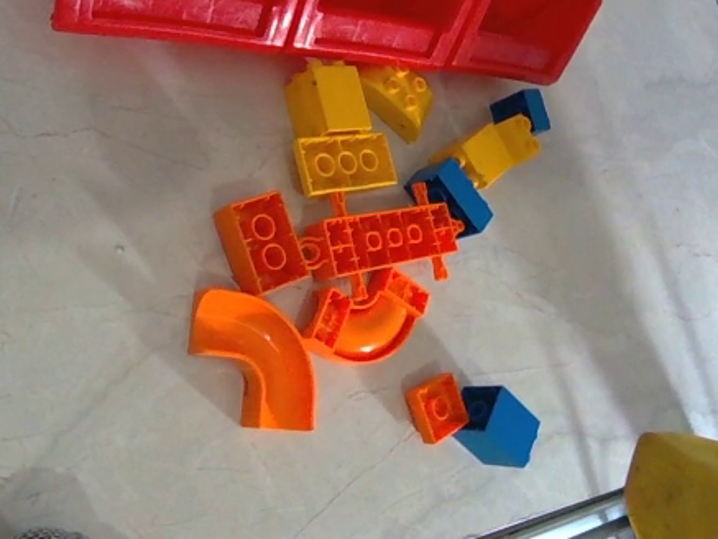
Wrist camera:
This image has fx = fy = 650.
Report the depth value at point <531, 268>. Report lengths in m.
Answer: 0.481 m
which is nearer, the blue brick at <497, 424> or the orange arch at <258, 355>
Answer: the orange arch
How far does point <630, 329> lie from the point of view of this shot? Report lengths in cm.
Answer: 54.3 cm
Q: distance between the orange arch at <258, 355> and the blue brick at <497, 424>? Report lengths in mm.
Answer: 153 mm
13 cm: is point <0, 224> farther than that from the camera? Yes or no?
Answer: yes
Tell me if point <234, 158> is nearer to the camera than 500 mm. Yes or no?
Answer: yes
